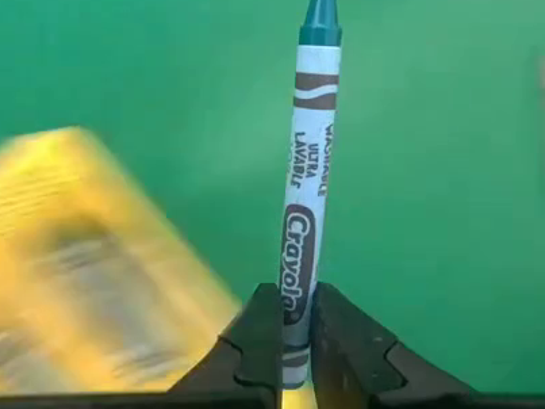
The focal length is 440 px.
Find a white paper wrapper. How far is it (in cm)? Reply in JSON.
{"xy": [303, 211], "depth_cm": 9.2}
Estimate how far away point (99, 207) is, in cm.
20.4
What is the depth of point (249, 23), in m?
0.208
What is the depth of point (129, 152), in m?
0.206
